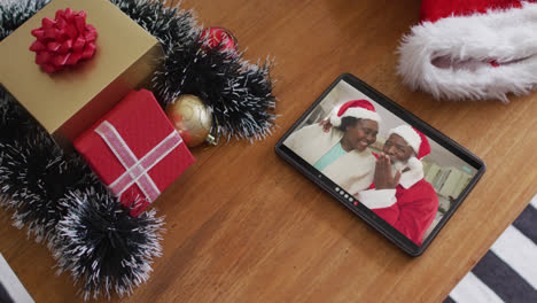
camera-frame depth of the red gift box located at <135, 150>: 789 millimeters
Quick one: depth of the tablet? 838 millimeters
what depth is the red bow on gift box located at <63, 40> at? 764 millimeters
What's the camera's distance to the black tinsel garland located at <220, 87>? 835 millimeters
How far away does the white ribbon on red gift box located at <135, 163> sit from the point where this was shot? 792 millimeters
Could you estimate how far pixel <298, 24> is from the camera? 914 millimeters
